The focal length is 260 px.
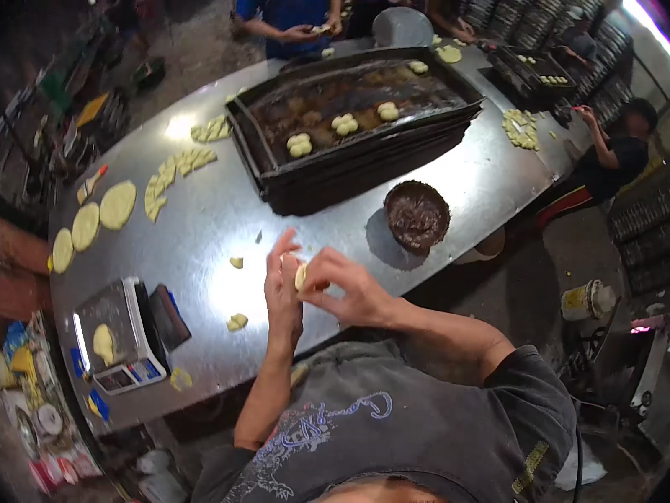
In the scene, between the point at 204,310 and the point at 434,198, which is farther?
the point at 434,198

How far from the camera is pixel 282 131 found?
69.2 cm

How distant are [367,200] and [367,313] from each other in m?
0.557

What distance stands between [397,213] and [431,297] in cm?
116.4

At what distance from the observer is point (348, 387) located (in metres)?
0.330

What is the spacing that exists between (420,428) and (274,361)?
22.5 centimetres

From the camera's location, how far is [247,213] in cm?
76.2

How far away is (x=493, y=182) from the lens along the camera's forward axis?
84.5 centimetres

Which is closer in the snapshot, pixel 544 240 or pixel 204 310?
pixel 204 310

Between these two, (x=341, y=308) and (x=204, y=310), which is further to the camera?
(x=204, y=310)

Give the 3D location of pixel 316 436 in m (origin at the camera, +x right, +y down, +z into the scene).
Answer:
(-0.019, 0.191, 0.216)

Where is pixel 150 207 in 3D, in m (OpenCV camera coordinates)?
(-0.675, -0.165, 0.755)

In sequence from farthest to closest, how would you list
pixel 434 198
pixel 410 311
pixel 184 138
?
pixel 184 138, pixel 434 198, pixel 410 311

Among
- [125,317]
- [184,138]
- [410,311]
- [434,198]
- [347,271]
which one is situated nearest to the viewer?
[347,271]

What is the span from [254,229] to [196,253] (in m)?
0.210

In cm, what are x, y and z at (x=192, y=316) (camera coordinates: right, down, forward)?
(-42.8, 19.3, 67.2)

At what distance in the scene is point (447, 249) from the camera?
0.764m

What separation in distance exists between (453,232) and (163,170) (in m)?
1.076

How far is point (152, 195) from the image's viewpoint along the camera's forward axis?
0.769 m

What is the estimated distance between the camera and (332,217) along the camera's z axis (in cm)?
78.6

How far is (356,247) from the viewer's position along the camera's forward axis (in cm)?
75.6

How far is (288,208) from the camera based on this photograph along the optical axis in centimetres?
74.8

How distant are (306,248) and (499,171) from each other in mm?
829
